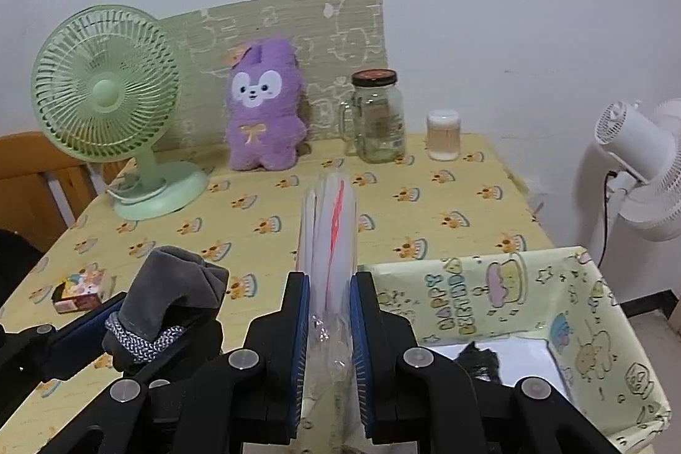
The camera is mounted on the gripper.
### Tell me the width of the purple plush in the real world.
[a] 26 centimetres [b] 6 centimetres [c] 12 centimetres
c

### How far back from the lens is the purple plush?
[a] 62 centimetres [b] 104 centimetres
a

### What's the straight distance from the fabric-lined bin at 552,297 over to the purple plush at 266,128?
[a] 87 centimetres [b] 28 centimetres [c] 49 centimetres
c

